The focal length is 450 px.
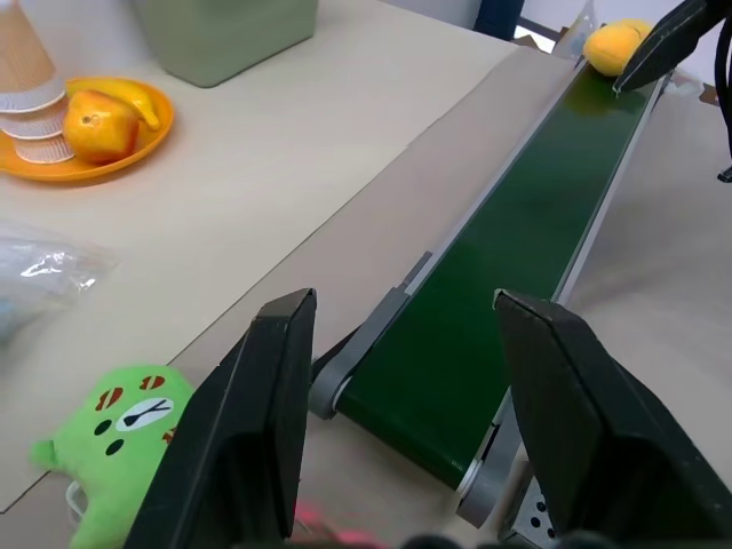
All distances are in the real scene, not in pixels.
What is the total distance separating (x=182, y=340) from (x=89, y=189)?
0.222 m

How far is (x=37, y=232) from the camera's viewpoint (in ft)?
1.353

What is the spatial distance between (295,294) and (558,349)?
5.2 centimetres

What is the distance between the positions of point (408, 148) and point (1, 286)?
16.59 inches

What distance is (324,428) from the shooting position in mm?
312

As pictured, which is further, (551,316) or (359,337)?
(359,337)

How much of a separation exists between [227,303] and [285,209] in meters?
0.125

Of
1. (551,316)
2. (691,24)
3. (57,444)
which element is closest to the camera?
(551,316)

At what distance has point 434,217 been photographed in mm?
461

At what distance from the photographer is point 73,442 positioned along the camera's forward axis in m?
0.256

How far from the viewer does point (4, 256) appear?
371mm

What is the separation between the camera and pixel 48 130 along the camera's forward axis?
1.456 feet

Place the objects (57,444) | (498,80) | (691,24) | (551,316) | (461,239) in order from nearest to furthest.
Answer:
1. (551,316)
2. (691,24)
3. (57,444)
4. (461,239)
5. (498,80)

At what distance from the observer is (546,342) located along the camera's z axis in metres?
0.077

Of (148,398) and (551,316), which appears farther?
(148,398)

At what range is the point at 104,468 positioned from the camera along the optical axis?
0.245 meters

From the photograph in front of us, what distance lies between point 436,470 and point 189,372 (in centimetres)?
19.8

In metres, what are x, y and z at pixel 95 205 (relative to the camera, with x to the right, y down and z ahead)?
(-0.267, -0.070, 0.442)

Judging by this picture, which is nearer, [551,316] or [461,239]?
[551,316]

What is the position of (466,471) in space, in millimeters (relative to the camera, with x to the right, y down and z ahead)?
(53, 103, 233)

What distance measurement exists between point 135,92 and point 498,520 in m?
0.562

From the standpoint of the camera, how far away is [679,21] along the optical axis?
0.715 ft

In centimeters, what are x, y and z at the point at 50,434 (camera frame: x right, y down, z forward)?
(-21.1, 10.7, 29.9)
